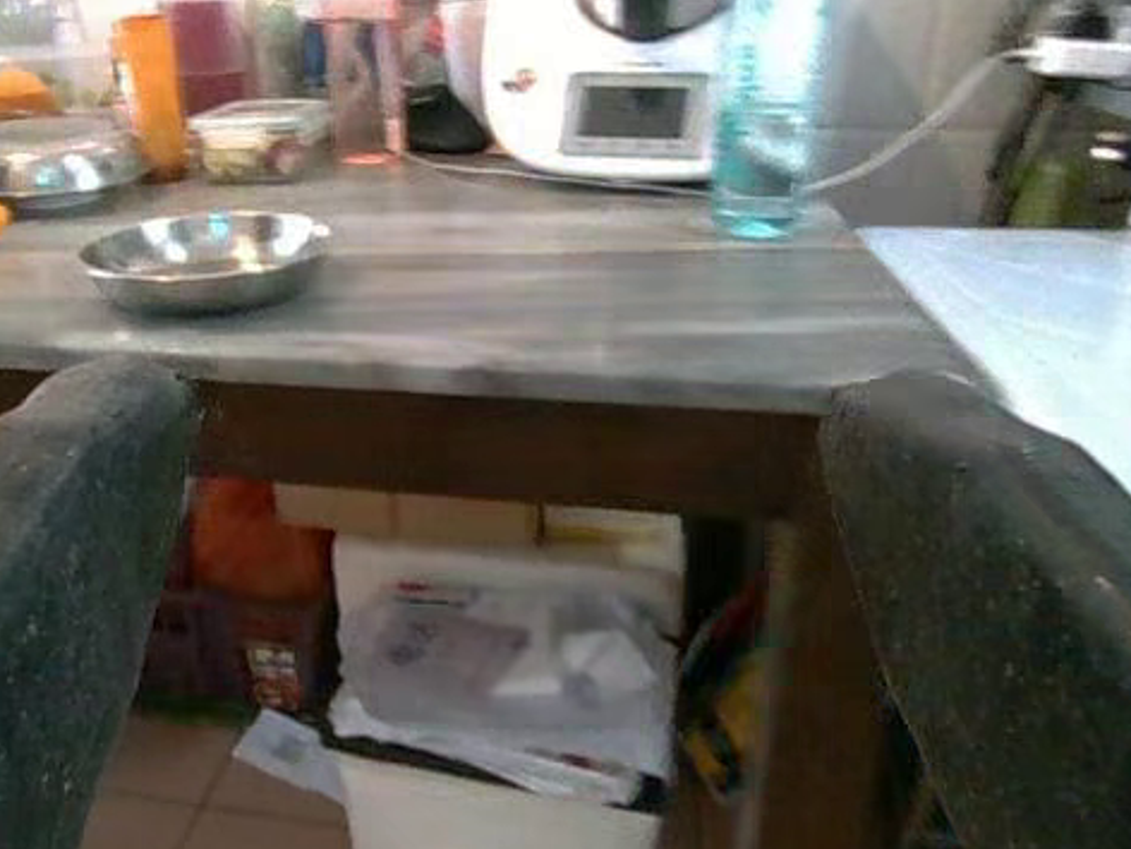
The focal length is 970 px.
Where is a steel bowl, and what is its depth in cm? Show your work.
Position in the image: (238, 281)
Endpoints: (89, 274), (325, 251)
Apparent size = √((325 − 89)² + (274 − 251)²) = 237 px
Real size ≈ 13.7 cm
Distance from the camera = focal length × real size / apparent size = 970 × 13.7 / 237 = 56.1 cm
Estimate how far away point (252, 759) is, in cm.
120.6
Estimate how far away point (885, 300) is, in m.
0.56
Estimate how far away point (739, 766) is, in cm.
107.5
